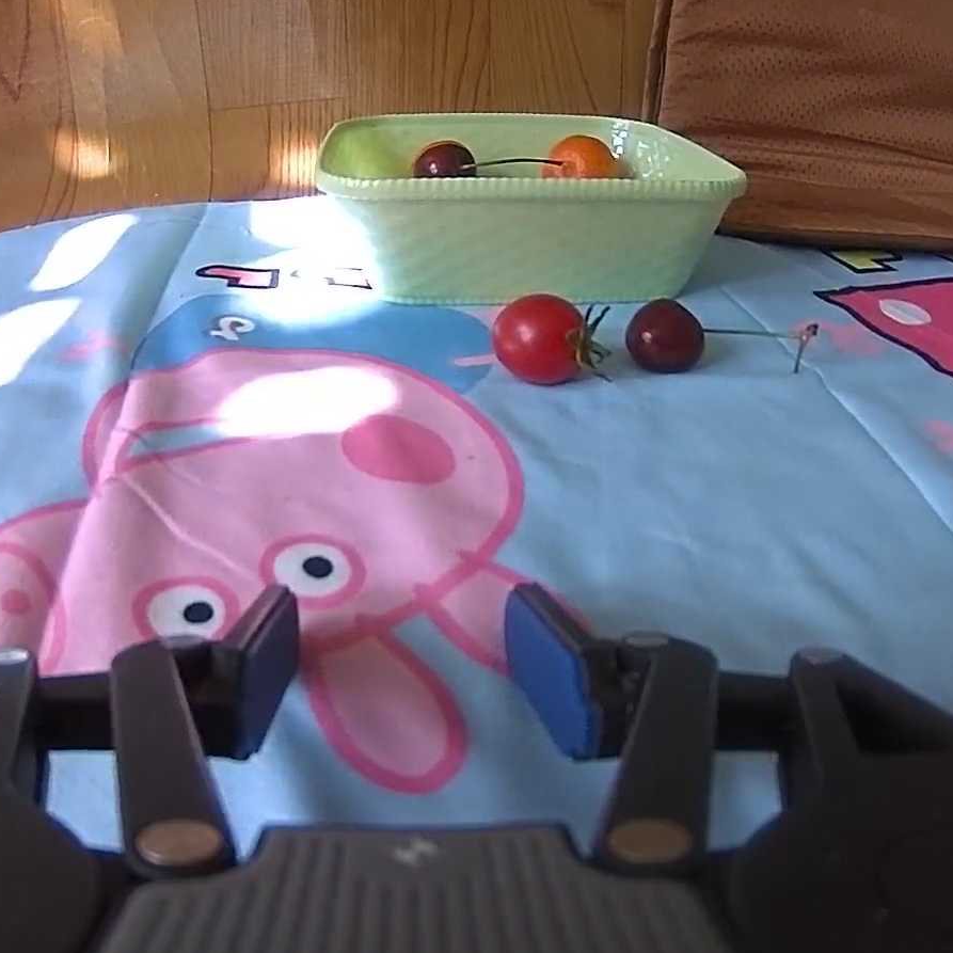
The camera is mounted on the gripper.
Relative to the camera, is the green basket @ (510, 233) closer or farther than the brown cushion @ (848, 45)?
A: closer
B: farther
A
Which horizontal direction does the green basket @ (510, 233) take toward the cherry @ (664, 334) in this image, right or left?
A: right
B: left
A
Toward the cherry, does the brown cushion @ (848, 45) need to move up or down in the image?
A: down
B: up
A
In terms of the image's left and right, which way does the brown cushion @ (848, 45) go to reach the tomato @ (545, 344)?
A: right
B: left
B
